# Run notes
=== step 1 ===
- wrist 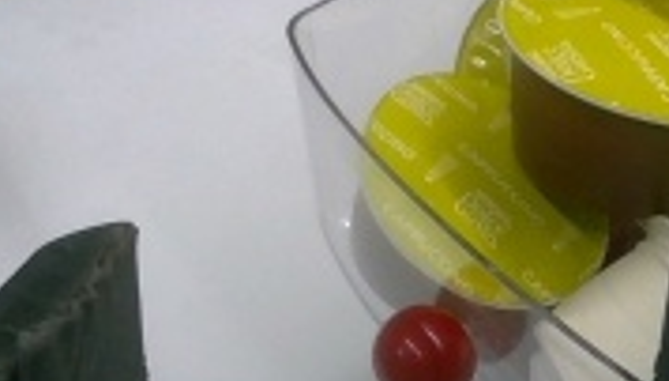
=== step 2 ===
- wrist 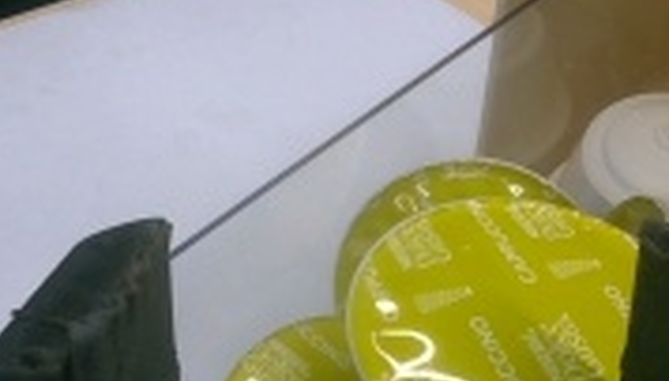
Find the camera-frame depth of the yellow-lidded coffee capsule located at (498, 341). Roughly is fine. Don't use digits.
Eleven centimetres

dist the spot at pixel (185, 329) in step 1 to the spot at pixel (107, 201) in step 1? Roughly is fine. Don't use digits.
Eight centimetres

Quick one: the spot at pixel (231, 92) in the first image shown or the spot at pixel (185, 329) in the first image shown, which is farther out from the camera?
The spot at pixel (231, 92) in the first image shown

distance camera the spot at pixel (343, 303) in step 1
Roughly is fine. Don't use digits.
Thirty centimetres

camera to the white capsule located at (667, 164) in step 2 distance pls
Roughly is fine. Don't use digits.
Seventeen centimetres

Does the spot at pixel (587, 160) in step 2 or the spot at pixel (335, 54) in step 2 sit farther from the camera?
The spot at pixel (335, 54) in step 2

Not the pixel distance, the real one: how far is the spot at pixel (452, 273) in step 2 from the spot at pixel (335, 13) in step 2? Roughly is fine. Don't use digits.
Thirty-six centimetres

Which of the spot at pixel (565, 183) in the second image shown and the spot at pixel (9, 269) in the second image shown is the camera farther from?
The spot at pixel (9, 269) in the second image shown

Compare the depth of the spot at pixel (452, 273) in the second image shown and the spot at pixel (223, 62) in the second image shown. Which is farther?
The spot at pixel (223, 62) in the second image shown

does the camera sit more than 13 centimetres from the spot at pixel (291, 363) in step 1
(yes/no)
Yes

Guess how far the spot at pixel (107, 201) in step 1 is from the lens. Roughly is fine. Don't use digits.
Thirty-four centimetres

